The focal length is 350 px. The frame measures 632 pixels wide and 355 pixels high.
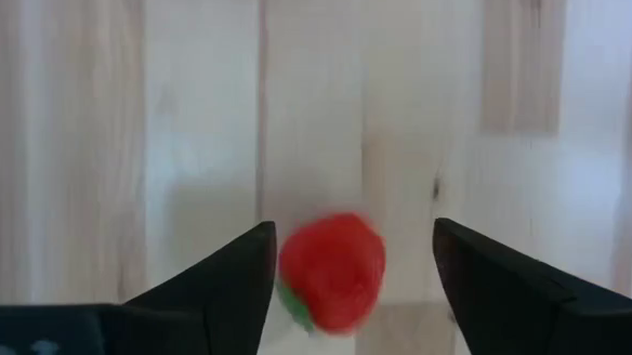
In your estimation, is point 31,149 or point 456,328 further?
point 456,328

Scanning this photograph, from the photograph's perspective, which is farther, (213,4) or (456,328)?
(456,328)

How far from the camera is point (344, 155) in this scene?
0.479 ft

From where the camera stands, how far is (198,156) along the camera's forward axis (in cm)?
14.1

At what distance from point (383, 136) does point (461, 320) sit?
3.13 inches

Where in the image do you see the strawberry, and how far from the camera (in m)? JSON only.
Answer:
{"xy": [333, 271], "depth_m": 0.130}

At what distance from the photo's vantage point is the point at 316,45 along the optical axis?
0.14 meters

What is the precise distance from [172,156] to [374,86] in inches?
3.42

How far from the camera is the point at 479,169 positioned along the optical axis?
0.499 ft

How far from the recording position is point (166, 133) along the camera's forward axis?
13.9 centimetres

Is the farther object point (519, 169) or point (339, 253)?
point (519, 169)

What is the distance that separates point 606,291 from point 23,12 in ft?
0.64

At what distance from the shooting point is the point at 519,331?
0.215 feet

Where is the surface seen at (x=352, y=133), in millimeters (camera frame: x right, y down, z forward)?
(15, -18, 146)

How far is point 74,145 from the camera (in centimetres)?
13.6

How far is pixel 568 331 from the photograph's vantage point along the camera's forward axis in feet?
0.18

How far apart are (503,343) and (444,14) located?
5.01 inches

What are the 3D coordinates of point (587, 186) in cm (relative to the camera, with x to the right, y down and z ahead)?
(12.4, 0.4, 15.7)
